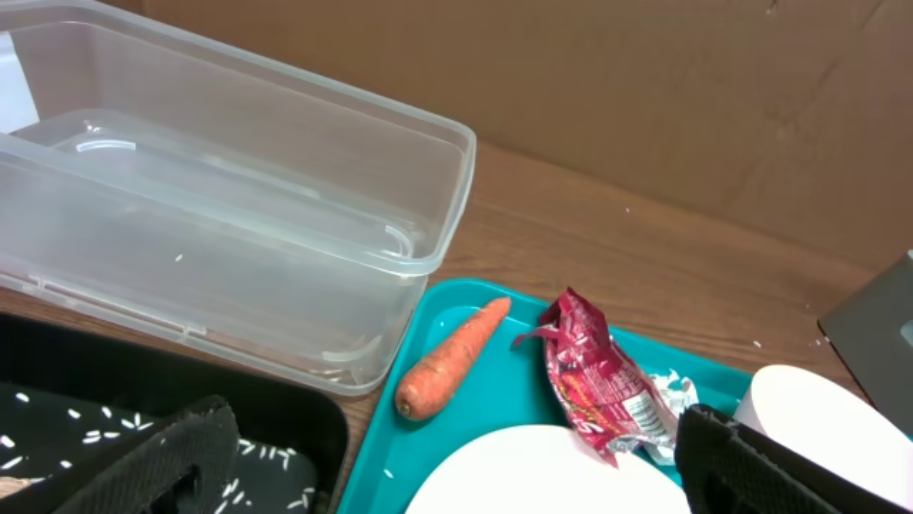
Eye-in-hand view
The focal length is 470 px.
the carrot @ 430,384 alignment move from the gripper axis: left: 0.6 inches; down: 3.9 inches
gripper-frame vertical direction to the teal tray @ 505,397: down
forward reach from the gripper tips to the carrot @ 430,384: 4.9 inches
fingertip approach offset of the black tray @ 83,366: 3.8 inches
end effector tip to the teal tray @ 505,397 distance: 8.3 inches
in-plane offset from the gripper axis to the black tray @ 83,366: left: 6.8 inches; down: 2.6 inches
